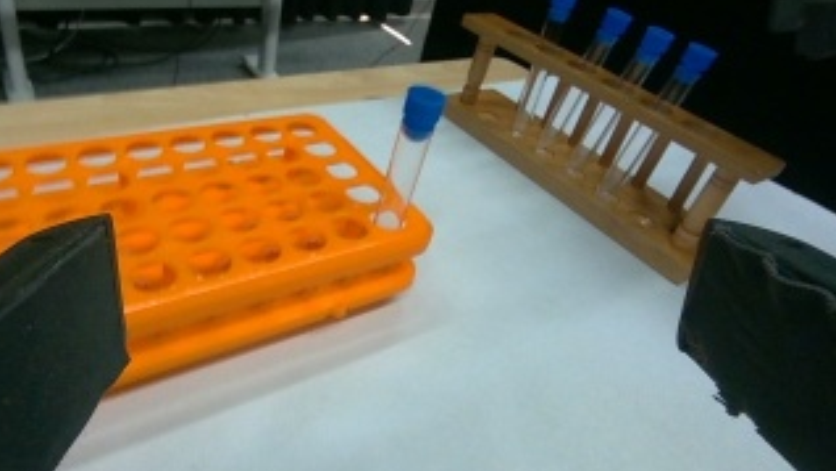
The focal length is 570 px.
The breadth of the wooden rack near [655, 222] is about 4 inches.
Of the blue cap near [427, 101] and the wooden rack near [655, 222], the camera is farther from the wooden rack.
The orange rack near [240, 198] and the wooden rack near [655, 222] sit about 11 inches from each other.
